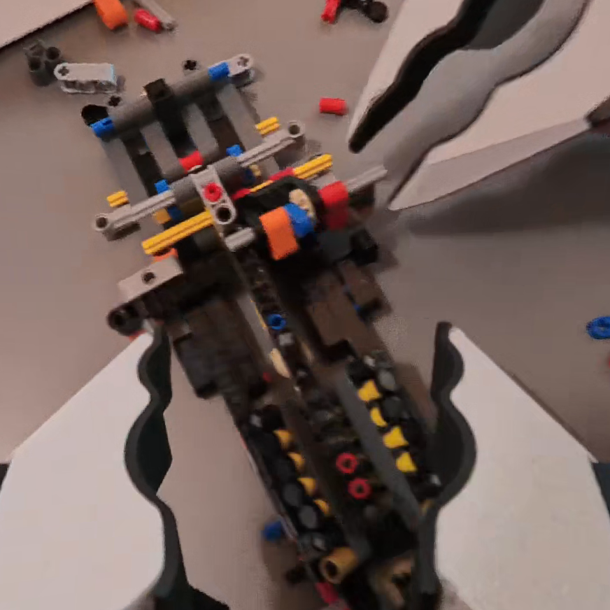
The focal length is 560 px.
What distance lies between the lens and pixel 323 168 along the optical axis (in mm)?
206

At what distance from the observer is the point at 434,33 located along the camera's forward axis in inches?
7.10

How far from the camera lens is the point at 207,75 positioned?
0.740 feet

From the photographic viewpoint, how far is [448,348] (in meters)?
0.121

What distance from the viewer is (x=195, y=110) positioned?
23.0 cm

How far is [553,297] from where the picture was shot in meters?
0.215

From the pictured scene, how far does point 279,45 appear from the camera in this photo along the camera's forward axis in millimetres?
254

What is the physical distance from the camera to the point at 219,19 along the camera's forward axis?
0.259m
